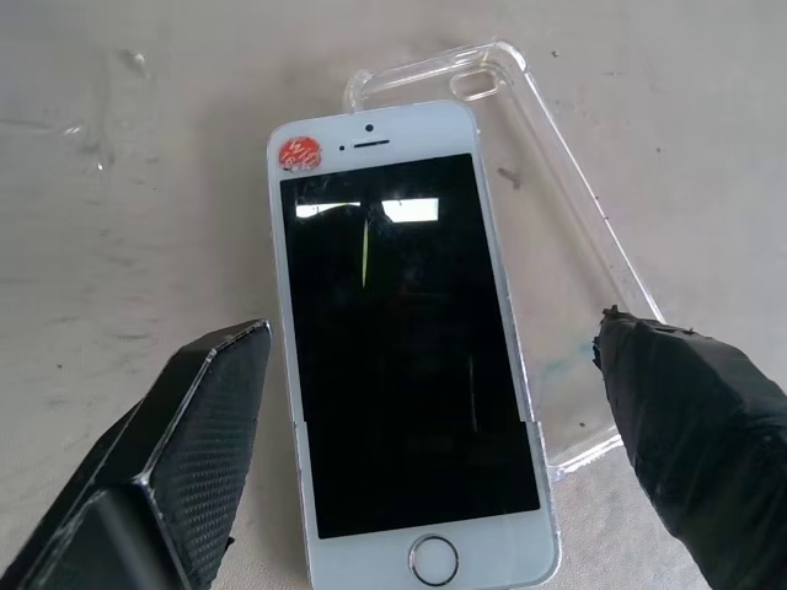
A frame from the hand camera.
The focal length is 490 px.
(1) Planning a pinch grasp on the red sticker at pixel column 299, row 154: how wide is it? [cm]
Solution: 1.1 cm
